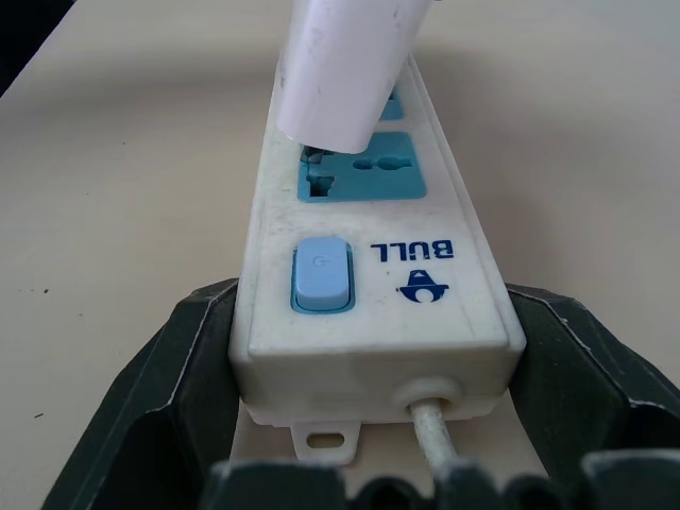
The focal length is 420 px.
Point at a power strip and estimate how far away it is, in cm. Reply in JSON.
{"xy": [374, 307], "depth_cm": 8.1}
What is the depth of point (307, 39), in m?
0.08
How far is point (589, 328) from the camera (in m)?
0.07
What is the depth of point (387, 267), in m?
0.09
